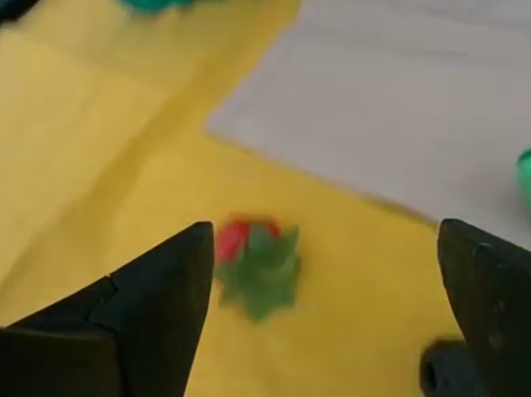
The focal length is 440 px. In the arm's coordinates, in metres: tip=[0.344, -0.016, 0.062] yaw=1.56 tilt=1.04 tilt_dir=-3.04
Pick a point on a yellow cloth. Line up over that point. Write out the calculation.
Yellow cloth: pixel (328, 356)
Where the gripper would land: (340, 332)
Offset right in the picture ≈ -0.005 m
Offset up in the picture ≈ -0.008 m
Picture right, in the arm's axes = (cos(yaw), sin(yaw)) = (cos(1.56), sin(1.56)) = (0.011, 1.000)
Picture up, in the arm's axes = (-sin(yaw), cos(yaw)) = (-1.000, 0.011)
Move = offset right × picture right + offset up × picture up = -0.005 × (0.011, 1.000) + (-0.008) × (-1.000, 0.011) = (0.008, -0.005) m
Goal = tip + move = (0.344, -0.016) + (0.008, -0.005) = (0.352, -0.021) m
Distance to move = √(0.008² + (-0.005)²) = 0.009 m
Lined up already (within 0.02 m)? 0.009 < 0.02, so yes
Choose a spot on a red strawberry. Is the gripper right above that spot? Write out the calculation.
Red strawberry: pixel (234, 233)
Where the gripper would land: (340, 332)
Offset right in the picture ≈ -0.034 m
Offset up in the picture ≈ 0.031 m
Picture right, in the arm's axes = (cos(yaw), sin(yaw)) = (cos(1.56), sin(1.56)) = (0.011, 1.000)
Picture up, in the arm's axes = (-sin(yaw), cos(yaw)) = (-1.000, 0.011)
Move = offset right × picture right + offset up × picture up = -0.034 × (0.011, 1.000) + 0.031 × (-1.000, 0.011) = (-0.031, -0.034) m
Goal = tip + move = (0.344, -0.016) + (-0.031, -0.034) = (0.313, -0.050) m
Distance to move = √((-0.031)² + (-0.034)²) = 0.046 m
Lined up (within 0.02 m)? 0.046 ≥ 0.02, so no
